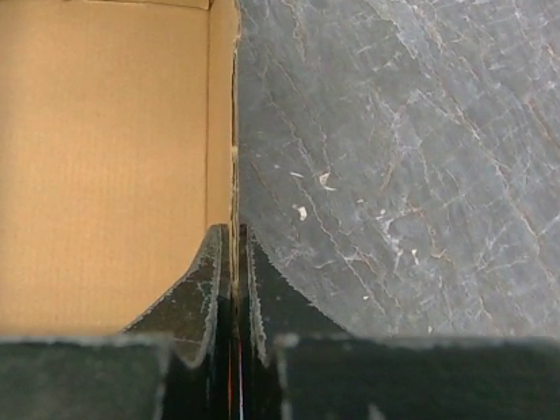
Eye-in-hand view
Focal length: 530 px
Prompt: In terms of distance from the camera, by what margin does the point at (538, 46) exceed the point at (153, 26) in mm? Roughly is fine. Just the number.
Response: 75

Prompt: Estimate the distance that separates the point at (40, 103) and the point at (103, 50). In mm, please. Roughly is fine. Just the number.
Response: 47

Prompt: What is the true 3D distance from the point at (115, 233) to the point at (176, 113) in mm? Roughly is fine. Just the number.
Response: 76

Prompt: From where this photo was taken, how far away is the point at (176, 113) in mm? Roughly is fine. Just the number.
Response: 297

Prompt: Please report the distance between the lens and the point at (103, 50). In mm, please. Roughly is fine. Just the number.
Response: 291

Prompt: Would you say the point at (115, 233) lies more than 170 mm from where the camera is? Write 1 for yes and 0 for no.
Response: 1

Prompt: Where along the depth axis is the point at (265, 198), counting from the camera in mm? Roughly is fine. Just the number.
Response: 315

